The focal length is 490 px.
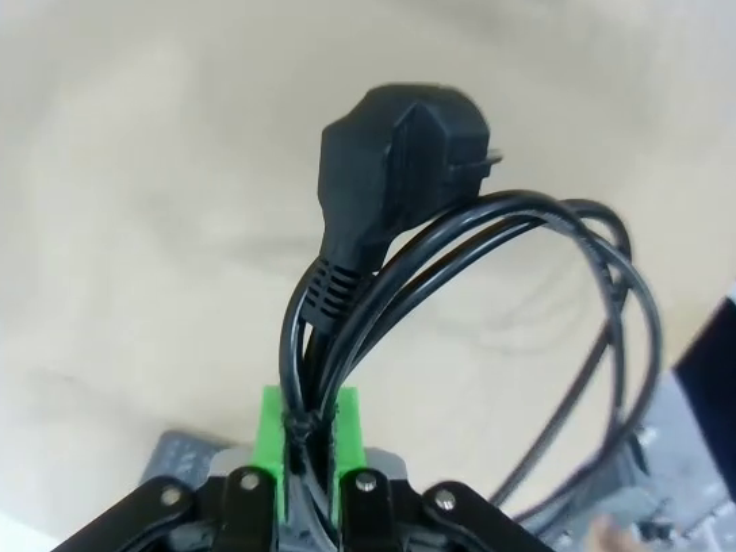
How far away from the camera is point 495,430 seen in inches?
13.12

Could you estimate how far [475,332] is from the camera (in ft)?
0.973

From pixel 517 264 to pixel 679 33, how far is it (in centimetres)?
15.6

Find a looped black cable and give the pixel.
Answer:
(499, 291)

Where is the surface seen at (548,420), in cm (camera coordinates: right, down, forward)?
(12.7, 9.9, 31.9)

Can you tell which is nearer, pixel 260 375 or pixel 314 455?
pixel 314 455

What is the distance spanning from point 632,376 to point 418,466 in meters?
0.176

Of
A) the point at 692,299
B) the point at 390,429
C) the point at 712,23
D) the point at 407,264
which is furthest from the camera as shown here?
the point at 390,429

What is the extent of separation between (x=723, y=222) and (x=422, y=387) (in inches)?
8.63

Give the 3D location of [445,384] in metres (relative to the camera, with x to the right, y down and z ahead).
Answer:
(0.052, 0.072, 0.321)

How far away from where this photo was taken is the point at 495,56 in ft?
0.710

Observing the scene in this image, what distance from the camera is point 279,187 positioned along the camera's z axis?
0.899ft

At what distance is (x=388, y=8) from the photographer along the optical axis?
21.4 cm

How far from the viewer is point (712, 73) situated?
0.192 m

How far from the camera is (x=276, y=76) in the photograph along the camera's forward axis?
0.242 metres

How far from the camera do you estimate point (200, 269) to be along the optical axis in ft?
1.000

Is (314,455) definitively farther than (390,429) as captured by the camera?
No

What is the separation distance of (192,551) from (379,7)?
0.755 ft
